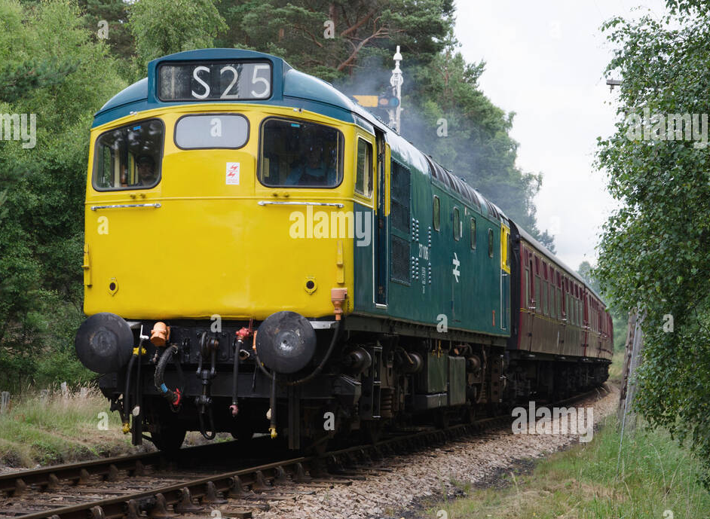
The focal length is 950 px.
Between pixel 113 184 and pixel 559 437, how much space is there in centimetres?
1175

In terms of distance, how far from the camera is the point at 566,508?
30.7 feet

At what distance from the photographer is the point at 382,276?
10417mm

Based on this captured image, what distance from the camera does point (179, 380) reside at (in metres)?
9.51

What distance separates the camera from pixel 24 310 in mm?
25024

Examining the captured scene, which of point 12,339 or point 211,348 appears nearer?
point 211,348

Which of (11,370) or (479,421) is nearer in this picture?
(479,421)

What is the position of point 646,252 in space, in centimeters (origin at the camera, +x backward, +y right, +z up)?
(-1198, 365, 8)

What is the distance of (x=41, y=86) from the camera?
1508 cm

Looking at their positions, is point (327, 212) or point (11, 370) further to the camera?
point (11, 370)

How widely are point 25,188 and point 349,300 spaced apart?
19579mm

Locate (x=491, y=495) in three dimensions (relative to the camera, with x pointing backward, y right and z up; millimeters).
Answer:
(-10388, 1491, -2574)

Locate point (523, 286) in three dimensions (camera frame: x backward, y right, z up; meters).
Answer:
(-19.17, 3.38, -0.55)

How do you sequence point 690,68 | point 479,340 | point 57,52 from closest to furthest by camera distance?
point 690,68 < point 479,340 < point 57,52

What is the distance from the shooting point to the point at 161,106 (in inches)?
384

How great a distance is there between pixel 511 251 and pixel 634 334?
4.30 m

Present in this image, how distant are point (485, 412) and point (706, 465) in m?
8.38

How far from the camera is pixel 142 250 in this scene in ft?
31.6

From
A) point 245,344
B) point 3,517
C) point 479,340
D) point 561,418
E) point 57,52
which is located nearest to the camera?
point 3,517

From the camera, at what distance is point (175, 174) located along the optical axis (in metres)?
9.55

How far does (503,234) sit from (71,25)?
899 inches

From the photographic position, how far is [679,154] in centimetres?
1195

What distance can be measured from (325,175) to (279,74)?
3.82 ft
